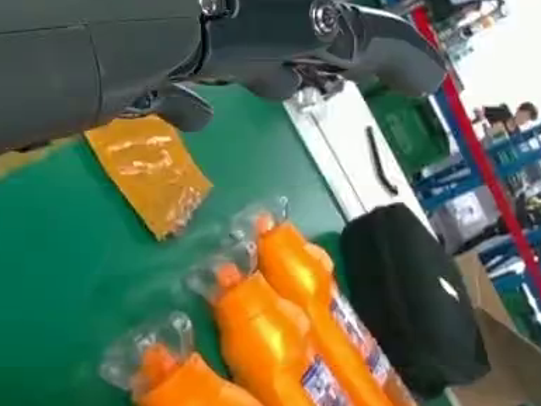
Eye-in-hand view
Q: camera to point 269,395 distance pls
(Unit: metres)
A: 0.436
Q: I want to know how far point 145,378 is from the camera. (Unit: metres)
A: 0.350
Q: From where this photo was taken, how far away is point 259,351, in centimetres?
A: 44.4
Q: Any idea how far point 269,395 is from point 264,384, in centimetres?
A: 0.9
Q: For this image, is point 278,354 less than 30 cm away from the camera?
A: No.
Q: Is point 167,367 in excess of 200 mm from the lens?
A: Yes.
